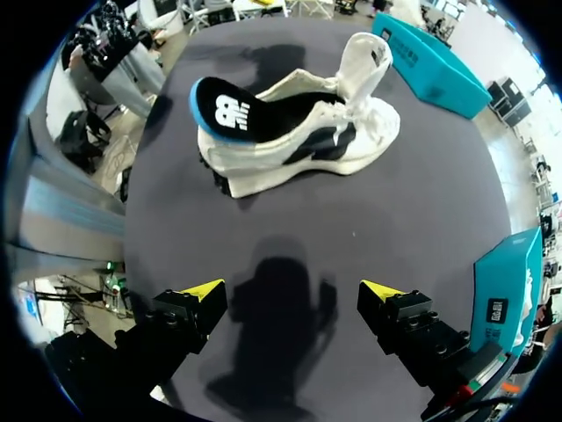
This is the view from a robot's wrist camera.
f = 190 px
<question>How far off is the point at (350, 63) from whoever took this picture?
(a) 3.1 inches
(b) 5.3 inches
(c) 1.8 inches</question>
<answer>(b)</answer>
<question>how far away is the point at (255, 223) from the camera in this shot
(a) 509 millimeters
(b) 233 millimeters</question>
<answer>(b)</answer>
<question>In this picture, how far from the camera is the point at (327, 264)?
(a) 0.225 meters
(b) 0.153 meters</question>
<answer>(a)</answer>
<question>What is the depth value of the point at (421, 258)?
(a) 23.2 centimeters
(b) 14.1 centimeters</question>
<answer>(a)</answer>
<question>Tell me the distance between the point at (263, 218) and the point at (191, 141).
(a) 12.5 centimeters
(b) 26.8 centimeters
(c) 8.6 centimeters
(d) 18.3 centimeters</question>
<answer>(d)</answer>
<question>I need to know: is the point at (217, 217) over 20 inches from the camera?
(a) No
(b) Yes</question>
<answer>(a)</answer>
